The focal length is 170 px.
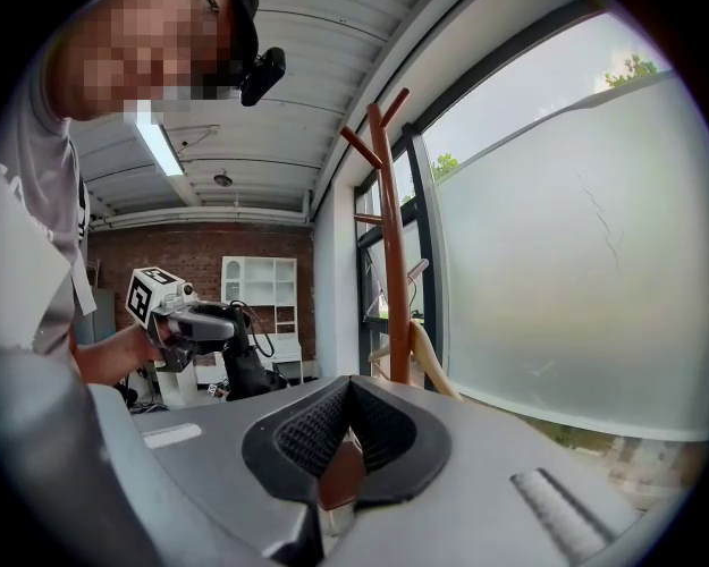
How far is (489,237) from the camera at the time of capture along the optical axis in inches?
28.05

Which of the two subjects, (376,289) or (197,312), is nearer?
(197,312)

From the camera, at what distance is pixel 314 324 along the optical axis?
2621 mm

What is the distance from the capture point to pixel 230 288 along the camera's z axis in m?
2.007

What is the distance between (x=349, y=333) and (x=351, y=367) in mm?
367

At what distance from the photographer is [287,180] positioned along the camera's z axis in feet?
6.953

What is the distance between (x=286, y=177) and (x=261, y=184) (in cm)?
41.0

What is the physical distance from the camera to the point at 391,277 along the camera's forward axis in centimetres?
26.4

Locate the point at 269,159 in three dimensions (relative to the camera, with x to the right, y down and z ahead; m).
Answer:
(-1.000, -1.483, 1.668)

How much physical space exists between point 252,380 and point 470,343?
0.982m

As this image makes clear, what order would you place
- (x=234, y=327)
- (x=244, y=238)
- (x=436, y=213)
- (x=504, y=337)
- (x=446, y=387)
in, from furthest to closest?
(x=244, y=238), (x=436, y=213), (x=504, y=337), (x=234, y=327), (x=446, y=387)

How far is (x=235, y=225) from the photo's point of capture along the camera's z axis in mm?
2331

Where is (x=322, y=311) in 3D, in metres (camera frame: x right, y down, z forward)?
(-0.402, 0.352, 2.132)

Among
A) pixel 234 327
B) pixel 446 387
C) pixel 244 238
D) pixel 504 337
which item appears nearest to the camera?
pixel 446 387

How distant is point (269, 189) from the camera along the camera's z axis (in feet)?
7.397

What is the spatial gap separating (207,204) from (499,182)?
3.712 meters

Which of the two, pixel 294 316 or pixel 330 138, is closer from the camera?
pixel 330 138

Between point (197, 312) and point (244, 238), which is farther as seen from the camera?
point (244, 238)

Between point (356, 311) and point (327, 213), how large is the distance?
1.248m

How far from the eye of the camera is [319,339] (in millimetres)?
2328

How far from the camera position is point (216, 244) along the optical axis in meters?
2.201

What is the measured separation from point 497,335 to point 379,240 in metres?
1.238

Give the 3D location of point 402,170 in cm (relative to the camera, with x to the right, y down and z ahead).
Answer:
(42.2, -100.1, 134.6)
